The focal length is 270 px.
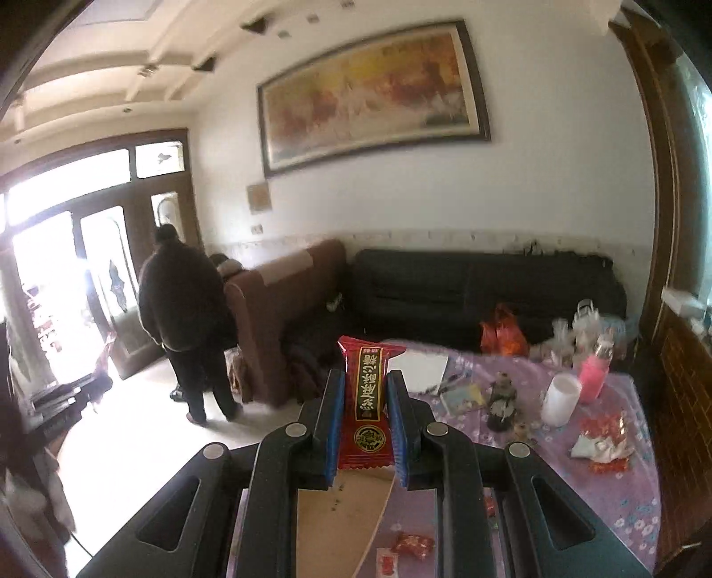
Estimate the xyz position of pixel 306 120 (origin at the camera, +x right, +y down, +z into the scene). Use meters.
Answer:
(-0.458, -1.500, 1.816)

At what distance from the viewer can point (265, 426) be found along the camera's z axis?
1.535 metres

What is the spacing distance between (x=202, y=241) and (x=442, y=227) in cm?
294.9

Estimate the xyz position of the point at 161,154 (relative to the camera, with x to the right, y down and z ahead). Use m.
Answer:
(-2.422, -1.820, 2.238)

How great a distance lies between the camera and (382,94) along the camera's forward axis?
1490 millimetres

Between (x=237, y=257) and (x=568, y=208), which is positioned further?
(x=237, y=257)

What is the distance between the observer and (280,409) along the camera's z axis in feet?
5.493

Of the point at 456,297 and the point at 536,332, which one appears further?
the point at 456,297

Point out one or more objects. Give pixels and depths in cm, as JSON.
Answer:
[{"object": "red snack packet", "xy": [365, 400], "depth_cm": 10.8}]

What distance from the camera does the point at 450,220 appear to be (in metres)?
1.689

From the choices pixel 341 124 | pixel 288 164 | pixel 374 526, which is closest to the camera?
pixel 374 526

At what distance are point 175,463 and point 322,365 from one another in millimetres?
1198

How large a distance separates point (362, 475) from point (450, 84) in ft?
6.582

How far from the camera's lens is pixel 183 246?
1.283 meters

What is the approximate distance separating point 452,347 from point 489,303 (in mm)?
339

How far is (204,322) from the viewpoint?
132.4 centimetres

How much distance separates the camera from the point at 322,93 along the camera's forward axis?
5.447 feet

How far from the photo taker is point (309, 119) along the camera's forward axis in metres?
1.805
